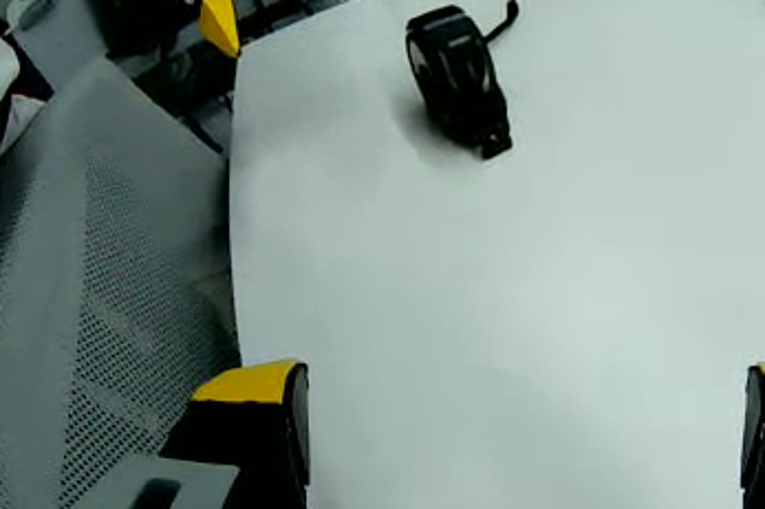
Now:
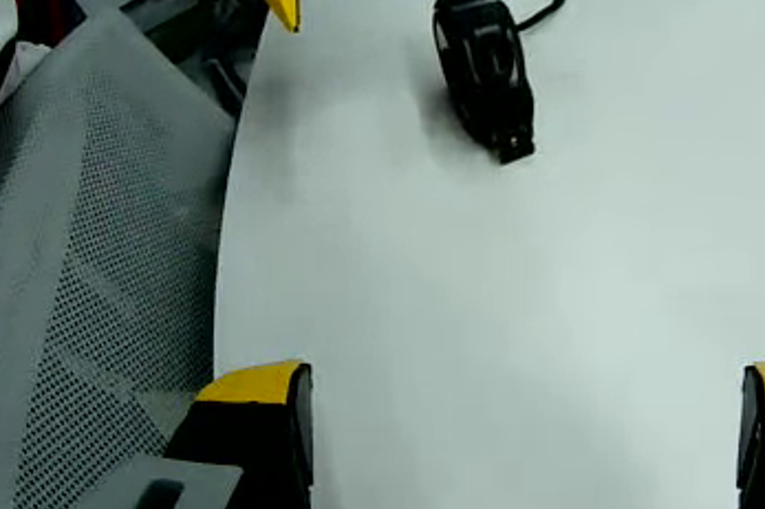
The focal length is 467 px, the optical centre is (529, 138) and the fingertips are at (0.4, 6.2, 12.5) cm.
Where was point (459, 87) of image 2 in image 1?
[436, 96]
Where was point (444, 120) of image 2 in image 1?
[424, 127]
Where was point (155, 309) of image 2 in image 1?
[171, 340]
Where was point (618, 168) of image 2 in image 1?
[586, 152]
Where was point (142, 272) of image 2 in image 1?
[156, 304]
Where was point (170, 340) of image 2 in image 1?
[191, 370]
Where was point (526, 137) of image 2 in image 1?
[504, 133]
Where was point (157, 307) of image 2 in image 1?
[173, 338]
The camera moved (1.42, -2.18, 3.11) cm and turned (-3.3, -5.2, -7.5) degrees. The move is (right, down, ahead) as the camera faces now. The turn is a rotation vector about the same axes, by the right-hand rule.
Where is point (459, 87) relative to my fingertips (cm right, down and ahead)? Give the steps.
In image 1: (436, 96)
Lens distortion: small
With the camera's turn undone = (436, 96) rotated by (3.3, 5.2, 7.5) degrees = (487, 61)
Shift in x = 487 - 459 = 28 px
Pixels from centre = 487 - 529 = -42 px
Depth = (focal length * move right - pixels from centre * move ahead) / shift = (467 * 1.42 - (-42) * 3.11) / 28 = (663.14 - (-130.62)) / 28 = 793.76 / 28 = 28.3 cm
Right of the camera = (x - centre x) * depth / focal length = (459 - 529) * 28.3 / 467 = -4.2 cm
Down from the camera = (y - centre y) * depth / focal length = (87 - 138) * 28.3 / 467 = -3.1 cm
Offset = (right, down, depth) - fingertips = (-4.2, -3.1, 28.3) - (0.4, 6.2, 12.5) = (-4.6, -9.3, 15.8) cm
Would the fingertips close on that exact spot? no
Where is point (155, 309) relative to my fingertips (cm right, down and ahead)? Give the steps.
In image 1: (171, 340)
Lens distortion: too large to triangulate
Estimated depth ~ 19.7 cm
Right of the camera ~ -22.2 cm
Down from the camera ~ 10.1 cm
Offset = (right, down, depth) - fingertips = (-22.2, 10.1, 19.7) - (0.4, 6.2, 12.5) = (-22.6, 3.9, 7.2) cm
Would the fingertips close on that exact spot? no
